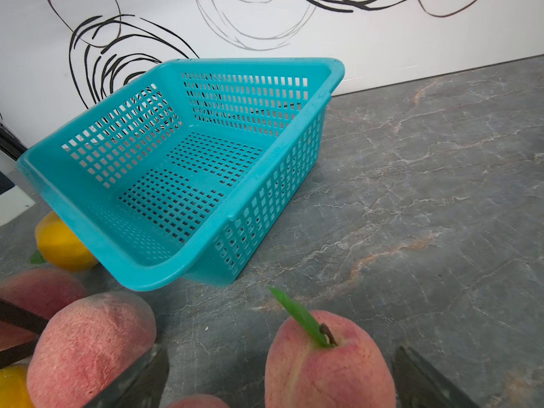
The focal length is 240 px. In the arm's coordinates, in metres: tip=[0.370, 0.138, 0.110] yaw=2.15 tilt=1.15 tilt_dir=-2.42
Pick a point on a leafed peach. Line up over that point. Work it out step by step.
Leafed peach: at (330, 373)
Spot straight below the gripper: (306, 348)
Gap right in the picture ≈ 0.013 m
Gap up in the picture ≈ -0.011 m
Picture right, in the arm's axes = (cos(yaw), sin(yaw)) = (cos(2.15), sin(2.15)) = (-0.547, 0.837)
Picture up, in the arm's axes = (-sin(yaw), cos(yaw)) = (-0.837, -0.547)
Move = gap right · picture right + gap up · picture up = 0.013 · (-0.547, 0.837) + (-0.011) · (-0.837, -0.547) = (0.002, 0.017) m
Goal = tip + move = (0.370, 0.138) + (0.002, 0.017) = (0.372, 0.155) m
Distance to move = √(0.002² + 0.017²) = 0.017 m
Lined up before moving (within 0.02 m)? 0.017 < 0.02, so yes
